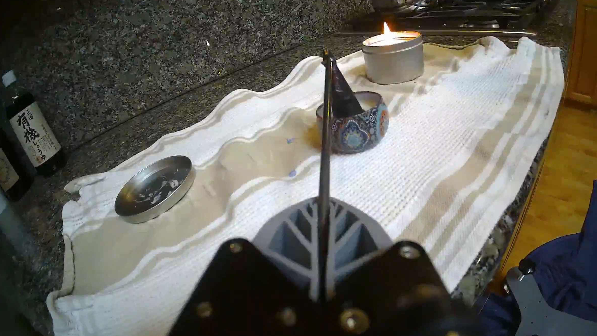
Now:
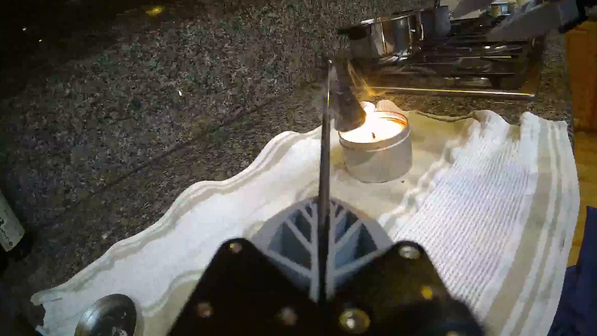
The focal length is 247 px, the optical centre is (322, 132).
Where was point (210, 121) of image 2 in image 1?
[241, 59]
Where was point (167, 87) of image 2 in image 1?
[204, 24]
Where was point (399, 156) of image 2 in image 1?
[412, 63]
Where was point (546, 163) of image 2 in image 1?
[538, 71]
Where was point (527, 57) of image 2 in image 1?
[535, 10]
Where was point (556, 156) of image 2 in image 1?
[547, 67]
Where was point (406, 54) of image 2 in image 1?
[423, 4]
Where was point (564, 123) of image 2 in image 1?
[557, 49]
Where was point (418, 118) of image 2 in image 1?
[432, 47]
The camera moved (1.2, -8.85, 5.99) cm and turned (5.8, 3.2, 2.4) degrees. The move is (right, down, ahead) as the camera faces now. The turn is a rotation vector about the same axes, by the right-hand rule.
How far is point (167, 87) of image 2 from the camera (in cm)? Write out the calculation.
In image 1: (204, 24)
Lens distortion: too large to triangulate
Depth by eye ≈ 48.7 cm
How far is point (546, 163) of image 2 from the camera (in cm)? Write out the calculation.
In image 1: (538, 71)
Lens distortion: too large to triangulate
Depth by eye ≈ 21.8 cm
